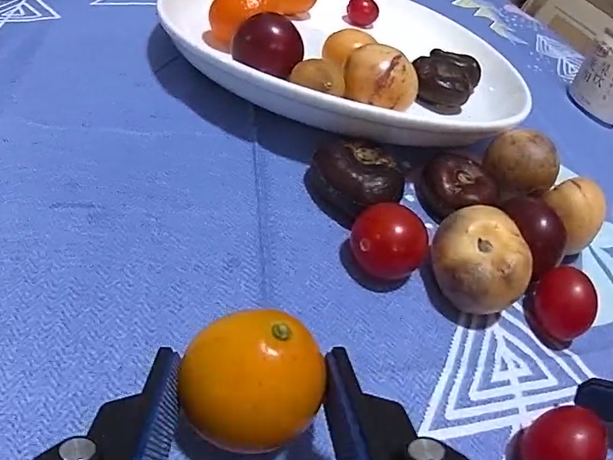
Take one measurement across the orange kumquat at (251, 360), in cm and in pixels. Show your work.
Physical size ~ 3.5 cm
Endpoints: (251, 309), (251, 453)
Size in the image = 453 - 309 = 144 px
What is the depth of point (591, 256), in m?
0.223
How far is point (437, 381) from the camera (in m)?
0.158
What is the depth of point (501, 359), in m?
0.168
